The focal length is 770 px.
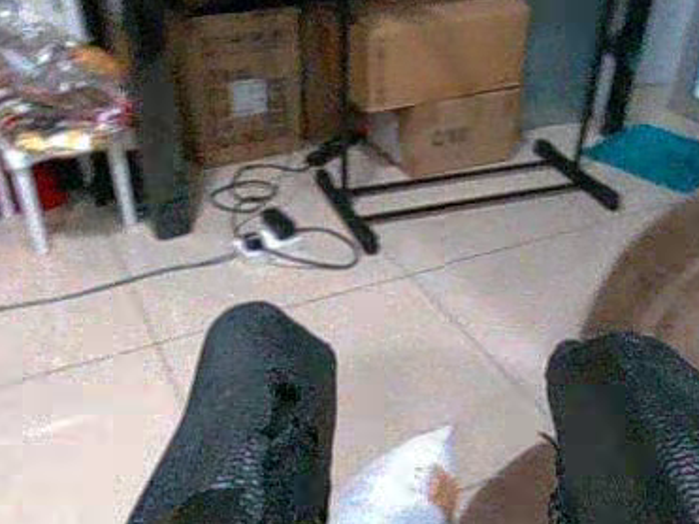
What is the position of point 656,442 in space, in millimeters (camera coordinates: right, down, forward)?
(29, 17, 70)

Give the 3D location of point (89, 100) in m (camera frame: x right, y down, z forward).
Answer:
(-0.501, -0.310, 1.507)

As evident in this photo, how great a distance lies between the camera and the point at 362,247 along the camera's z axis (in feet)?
5.397

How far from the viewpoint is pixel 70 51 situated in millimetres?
1517

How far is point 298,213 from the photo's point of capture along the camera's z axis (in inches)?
69.09

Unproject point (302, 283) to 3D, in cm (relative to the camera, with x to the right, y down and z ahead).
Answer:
(-9.3, 4.5, 154.4)

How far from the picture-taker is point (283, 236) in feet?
5.256

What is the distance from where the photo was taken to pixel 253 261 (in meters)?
1.605

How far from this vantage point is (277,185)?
6.092 feet

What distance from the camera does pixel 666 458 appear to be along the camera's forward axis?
0.068 meters

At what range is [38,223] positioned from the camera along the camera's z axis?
1585 millimetres

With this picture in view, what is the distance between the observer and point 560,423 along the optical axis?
0.095m
